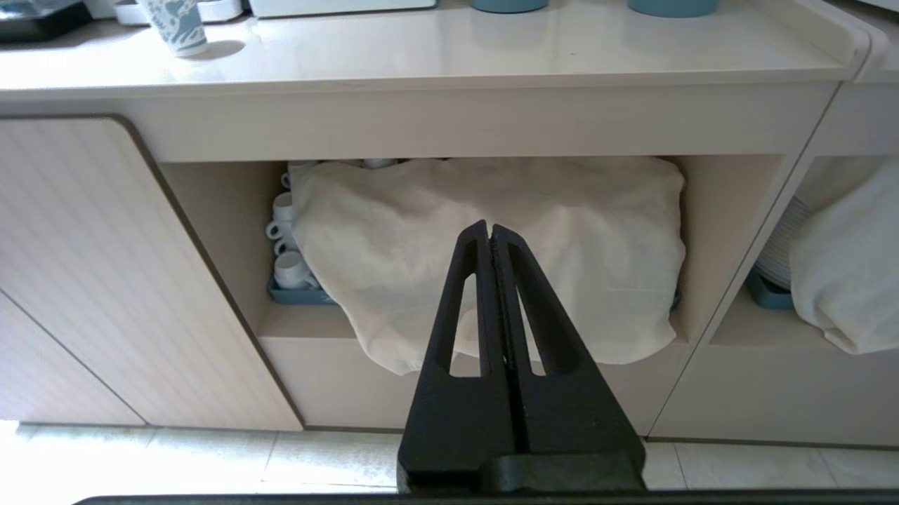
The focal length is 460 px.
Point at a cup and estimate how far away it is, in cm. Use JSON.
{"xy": [291, 268], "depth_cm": 91.6}
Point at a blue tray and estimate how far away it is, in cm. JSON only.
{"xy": [289, 297], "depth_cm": 93.5}
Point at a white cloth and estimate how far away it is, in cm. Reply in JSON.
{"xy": [591, 209], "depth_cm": 78.8}
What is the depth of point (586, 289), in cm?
82.0
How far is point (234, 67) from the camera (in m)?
0.573
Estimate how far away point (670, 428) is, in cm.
104.2
